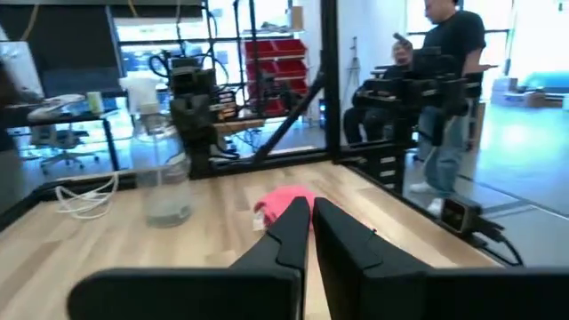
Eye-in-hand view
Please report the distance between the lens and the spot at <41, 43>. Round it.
It's 392 cm away.
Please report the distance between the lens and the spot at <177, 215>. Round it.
It's 53 cm away.
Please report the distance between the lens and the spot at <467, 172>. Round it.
It's 285 cm away.
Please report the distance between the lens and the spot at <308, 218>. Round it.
It's 9 cm away.
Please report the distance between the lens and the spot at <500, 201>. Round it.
It's 230 cm away.
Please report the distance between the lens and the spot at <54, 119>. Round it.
It's 342 cm away.
